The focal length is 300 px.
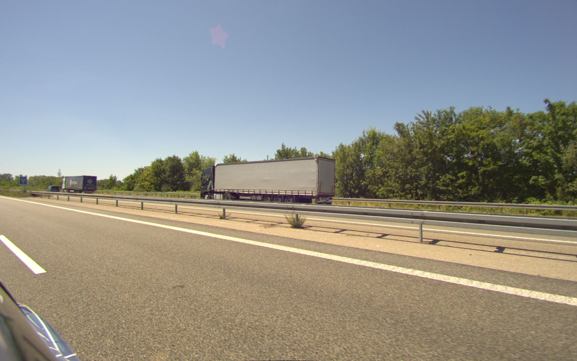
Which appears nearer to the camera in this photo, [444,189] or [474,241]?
[474,241]

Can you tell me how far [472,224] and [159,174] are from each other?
6495cm

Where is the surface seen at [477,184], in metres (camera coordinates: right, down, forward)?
(15.86, 0.42, 24.53)

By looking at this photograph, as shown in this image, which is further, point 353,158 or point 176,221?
point 353,158

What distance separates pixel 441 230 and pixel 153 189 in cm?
6566

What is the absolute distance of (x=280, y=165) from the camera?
86.2 feet

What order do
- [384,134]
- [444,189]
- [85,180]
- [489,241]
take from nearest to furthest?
[489,241]
[444,189]
[384,134]
[85,180]

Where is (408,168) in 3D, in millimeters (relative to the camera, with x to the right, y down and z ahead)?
(11692, -1000, 28204)

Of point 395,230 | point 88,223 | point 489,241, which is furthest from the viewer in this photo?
point 88,223

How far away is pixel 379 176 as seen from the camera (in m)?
35.1

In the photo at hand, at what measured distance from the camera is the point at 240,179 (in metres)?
29.7

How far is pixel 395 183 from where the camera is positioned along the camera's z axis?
30.1m

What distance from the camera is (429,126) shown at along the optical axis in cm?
2703

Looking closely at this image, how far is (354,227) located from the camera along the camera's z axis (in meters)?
9.67

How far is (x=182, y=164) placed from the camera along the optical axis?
63.3m

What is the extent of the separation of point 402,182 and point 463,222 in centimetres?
2398

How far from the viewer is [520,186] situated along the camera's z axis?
2437 cm

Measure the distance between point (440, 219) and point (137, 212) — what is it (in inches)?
567

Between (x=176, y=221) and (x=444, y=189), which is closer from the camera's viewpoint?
(x=176, y=221)

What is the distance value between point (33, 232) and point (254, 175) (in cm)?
1978

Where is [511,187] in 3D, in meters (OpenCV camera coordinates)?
(18.67, 0.64, 24.63)

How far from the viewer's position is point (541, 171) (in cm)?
2325

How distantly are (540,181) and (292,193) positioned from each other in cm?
1880
